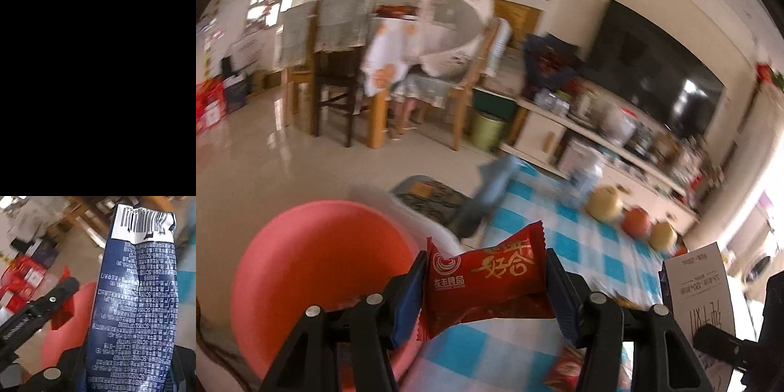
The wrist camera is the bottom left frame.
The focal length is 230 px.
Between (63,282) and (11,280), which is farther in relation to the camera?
(11,280)

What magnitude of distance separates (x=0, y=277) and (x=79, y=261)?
152.7 cm

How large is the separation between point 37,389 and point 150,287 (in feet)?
0.197

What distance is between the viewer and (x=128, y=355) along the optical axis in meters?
0.085

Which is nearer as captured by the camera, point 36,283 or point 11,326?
point 11,326

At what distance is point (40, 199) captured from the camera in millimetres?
1742

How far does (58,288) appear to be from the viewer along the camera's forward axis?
0.233m

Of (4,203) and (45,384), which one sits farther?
(4,203)

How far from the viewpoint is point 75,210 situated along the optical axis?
1876mm

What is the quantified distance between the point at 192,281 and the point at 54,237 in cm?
348.2

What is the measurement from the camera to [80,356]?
9.1cm

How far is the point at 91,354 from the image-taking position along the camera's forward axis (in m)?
0.088

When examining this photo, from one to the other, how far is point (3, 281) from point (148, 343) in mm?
3328

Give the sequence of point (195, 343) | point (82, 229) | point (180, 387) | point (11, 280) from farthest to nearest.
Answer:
1. point (11, 280)
2. point (82, 229)
3. point (195, 343)
4. point (180, 387)

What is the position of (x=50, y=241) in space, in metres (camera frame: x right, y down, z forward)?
(-0.762, -0.807, 3.494)

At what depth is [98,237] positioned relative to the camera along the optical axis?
2238 mm

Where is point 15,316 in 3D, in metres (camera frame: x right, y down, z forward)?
(-0.070, 0.020, 0.185)

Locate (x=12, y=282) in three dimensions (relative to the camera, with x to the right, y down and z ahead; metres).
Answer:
(-1.176, -0.136, 2.960)

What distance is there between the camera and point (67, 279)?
241 millimetres

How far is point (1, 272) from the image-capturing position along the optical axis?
3190 millimetres

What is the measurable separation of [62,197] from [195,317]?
1544mm

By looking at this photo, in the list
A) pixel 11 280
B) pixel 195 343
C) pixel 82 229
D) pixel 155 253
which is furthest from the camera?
pixel 11 280
